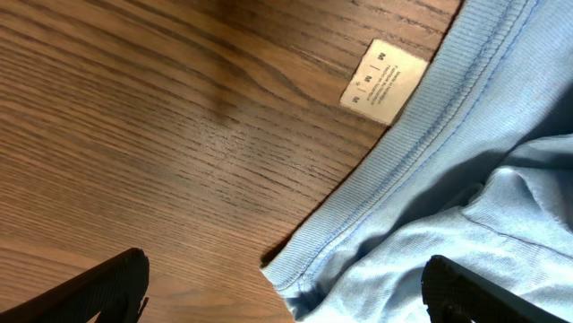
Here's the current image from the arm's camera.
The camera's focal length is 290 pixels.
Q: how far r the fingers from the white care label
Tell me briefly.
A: Something like 3.0 inches.
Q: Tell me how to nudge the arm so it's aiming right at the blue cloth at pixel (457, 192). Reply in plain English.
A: 3.0 inches to the right and 0.1 inches up in the gripper's frame.
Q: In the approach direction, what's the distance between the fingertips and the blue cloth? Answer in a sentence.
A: I'd say 1.5 inches.
